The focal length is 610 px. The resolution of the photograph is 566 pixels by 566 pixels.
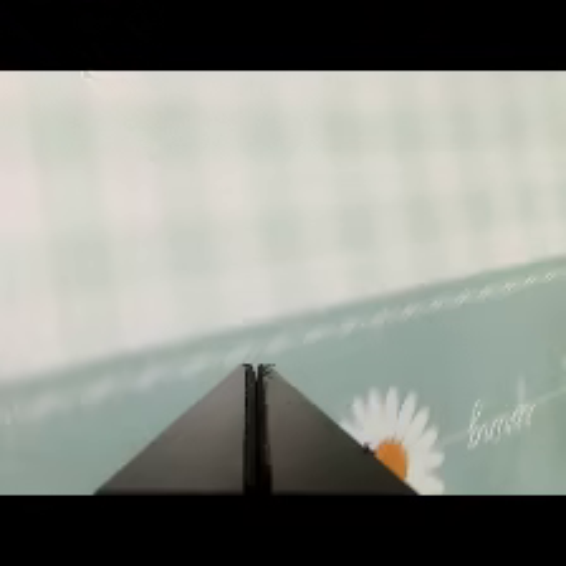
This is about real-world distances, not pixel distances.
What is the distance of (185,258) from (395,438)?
22.8 cm

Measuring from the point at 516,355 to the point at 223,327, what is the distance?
1.026ft

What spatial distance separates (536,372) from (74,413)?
44.3 centimetres

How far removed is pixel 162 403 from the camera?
1.355ft

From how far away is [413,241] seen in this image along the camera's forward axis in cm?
54.6

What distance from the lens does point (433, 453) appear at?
51.4 centimetres

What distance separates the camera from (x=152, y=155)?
16.86 inches

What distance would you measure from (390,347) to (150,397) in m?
0.212

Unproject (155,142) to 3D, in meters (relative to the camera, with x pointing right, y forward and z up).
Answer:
(-0.077, 0.430, 0.106)

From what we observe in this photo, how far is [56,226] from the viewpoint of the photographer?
39.1cm

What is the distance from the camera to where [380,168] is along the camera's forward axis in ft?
1.769

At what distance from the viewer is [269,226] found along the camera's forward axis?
18.58 inches

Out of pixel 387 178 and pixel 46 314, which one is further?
pixel 387 178

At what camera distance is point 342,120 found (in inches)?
20.60

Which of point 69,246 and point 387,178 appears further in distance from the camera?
point 387,178

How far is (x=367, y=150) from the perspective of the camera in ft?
1.752

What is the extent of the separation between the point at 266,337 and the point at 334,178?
151 millimetres

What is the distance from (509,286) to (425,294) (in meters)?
0.114

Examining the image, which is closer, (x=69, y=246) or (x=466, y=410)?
(x=69, y=246)

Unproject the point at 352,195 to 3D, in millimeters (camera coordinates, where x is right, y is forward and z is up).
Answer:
(76, 518, 83)

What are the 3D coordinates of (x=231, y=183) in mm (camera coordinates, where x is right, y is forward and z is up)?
(-25, 459, 83)
